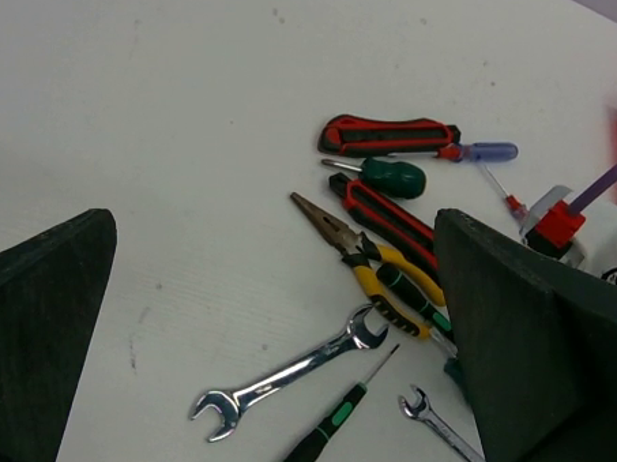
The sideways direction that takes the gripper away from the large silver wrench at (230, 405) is right.
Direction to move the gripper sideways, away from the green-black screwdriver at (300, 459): left.
